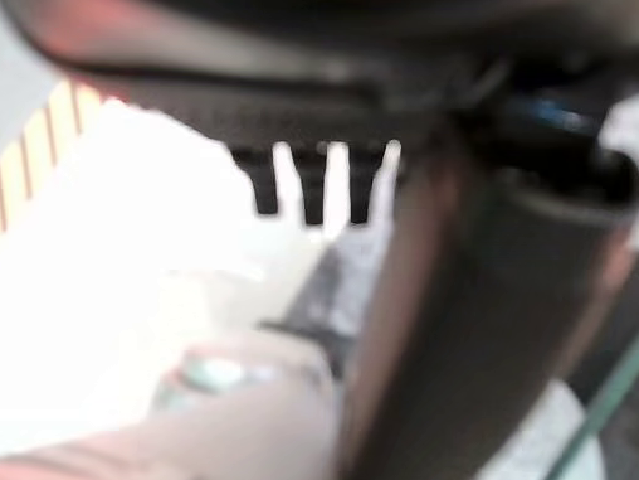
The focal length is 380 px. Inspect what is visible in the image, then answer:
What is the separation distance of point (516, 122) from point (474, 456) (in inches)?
3.05

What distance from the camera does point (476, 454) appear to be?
0.086 meters

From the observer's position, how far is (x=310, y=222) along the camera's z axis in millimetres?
167

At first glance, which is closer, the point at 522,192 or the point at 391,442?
the point at 522,192

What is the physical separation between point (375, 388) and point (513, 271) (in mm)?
44

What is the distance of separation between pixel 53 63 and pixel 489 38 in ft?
0.191

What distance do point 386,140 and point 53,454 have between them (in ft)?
0.330

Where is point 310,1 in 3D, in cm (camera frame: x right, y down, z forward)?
(-0.1, -2.6, 4.3)

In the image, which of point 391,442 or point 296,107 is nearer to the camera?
point 296,107

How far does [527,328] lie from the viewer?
60 mm

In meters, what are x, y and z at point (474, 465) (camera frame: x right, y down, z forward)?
(0.039, 0.056, 0.089)

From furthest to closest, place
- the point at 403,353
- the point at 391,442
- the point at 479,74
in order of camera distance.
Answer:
the point at 391,442 → the point at 403,353 → the point at 479,74

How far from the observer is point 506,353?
2.54 inches

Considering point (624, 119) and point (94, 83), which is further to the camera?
point (624, 119)

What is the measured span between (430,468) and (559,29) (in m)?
0.098

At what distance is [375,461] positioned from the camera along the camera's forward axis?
10.1cm

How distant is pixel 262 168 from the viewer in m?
0.128

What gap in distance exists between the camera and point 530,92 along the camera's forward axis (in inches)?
1.94

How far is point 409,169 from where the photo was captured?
0.225 ft

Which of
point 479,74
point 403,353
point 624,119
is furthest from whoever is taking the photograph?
point 624,119

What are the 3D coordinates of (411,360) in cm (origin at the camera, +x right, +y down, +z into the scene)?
(1.8, 2.3, 7.1)

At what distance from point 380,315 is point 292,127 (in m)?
0.041

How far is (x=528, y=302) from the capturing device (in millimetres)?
57
